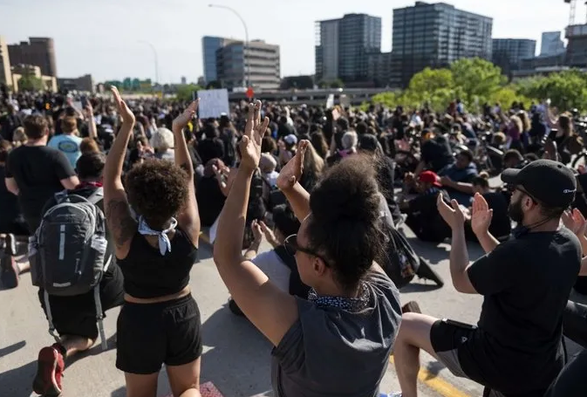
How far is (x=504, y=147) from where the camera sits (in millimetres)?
12666

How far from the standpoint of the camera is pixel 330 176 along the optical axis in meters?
1.81

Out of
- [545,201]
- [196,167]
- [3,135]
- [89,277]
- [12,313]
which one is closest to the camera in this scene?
[545,201]

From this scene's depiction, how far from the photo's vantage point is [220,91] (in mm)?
12858

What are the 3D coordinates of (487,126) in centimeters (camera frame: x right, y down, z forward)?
(710, -262, 1727)

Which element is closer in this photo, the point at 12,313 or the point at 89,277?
the point at 89,277

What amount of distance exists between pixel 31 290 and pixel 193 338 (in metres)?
3.74

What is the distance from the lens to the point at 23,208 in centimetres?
555

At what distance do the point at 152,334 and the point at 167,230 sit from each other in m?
0.64

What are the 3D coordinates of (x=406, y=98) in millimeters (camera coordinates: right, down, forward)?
(13587, -12098, 57102)

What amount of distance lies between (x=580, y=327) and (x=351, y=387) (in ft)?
8.10

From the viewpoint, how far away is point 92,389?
387 cm

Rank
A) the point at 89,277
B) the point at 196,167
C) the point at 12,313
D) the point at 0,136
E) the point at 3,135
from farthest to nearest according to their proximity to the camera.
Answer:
the point at 3,135 > the point at 0,136 > the point at 196,167 > the point at 12,313 > the point at 89,277

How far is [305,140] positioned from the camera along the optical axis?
241 cm

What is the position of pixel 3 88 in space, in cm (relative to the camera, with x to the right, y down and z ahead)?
(-1647, -623, 2739)

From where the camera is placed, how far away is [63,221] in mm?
3816

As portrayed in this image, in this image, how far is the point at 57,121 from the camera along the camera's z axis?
12.1 meters

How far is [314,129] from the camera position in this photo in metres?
12.0

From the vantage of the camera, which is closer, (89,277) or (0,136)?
(89,277)

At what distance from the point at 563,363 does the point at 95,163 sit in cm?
401

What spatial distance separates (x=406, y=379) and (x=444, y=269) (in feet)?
11.6

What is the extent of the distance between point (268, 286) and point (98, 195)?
3.06 m

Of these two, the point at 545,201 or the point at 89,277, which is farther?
the point at 89,277
